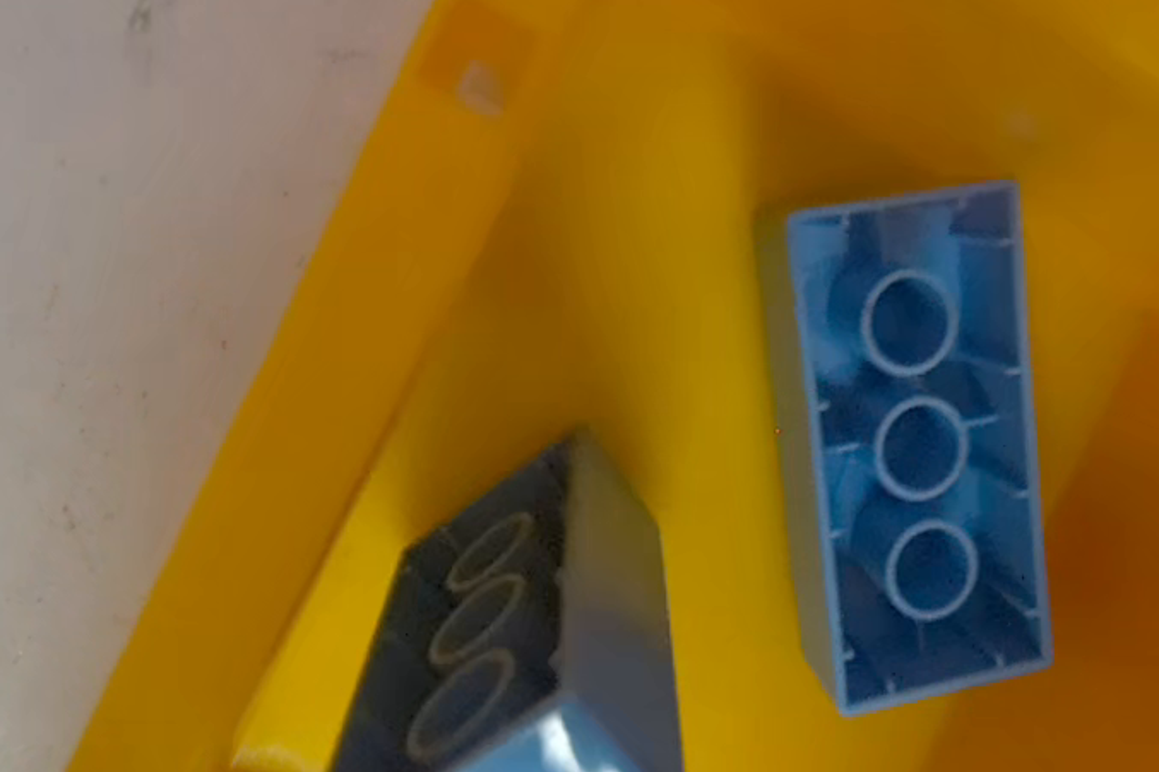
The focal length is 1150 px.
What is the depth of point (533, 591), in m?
0.126
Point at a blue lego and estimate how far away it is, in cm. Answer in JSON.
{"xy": [891, 285], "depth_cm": 15.2}
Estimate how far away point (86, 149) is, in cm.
14.8
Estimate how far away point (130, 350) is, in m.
0.154
